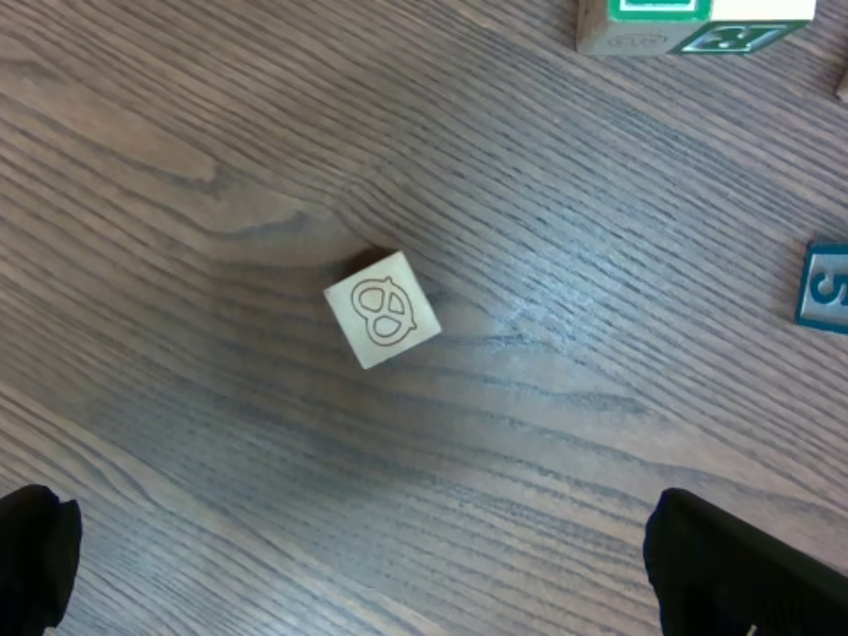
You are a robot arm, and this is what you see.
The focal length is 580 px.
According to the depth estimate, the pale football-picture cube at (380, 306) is 19.0 cm from the camera.
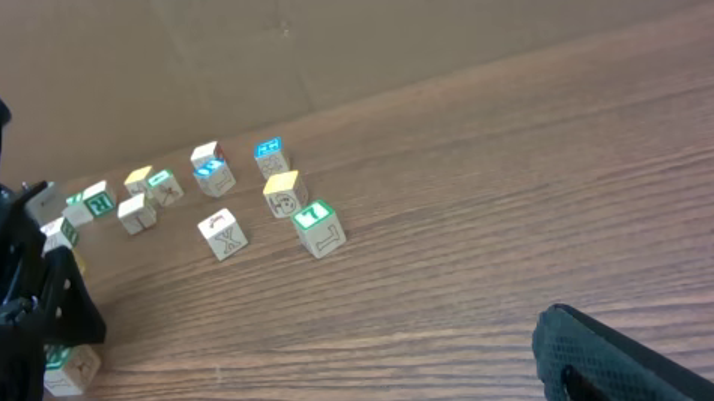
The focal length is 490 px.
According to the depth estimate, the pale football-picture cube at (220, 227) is 43.3 cm from the camera.
